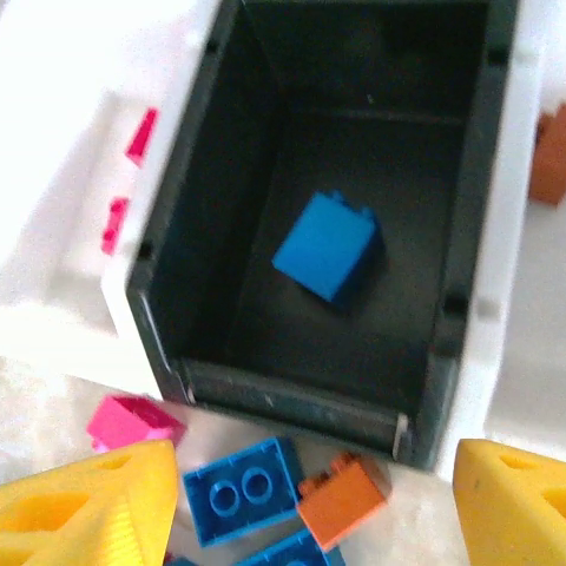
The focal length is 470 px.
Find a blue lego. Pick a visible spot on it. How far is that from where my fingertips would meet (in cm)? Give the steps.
Where the fingertips would meet: at (315, 463), depth ≈ 9.3 cm
Blue lego: at (239, 494), depth ≈ 20.0 cm
Forward = object depth - fingertip depth = 20.0 - 9.3 = 10.7 cm
Right of the fingertips ≈ -3.2 cm
Down from the fingertips ≈ 5.4 cm
Distance = √(forward² + right² + down²) = √(10.7² + (-3.2)² + 5.4²) = 12.4 cm
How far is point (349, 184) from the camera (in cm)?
24.3
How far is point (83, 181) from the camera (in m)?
0.284
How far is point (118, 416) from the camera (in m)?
0.212
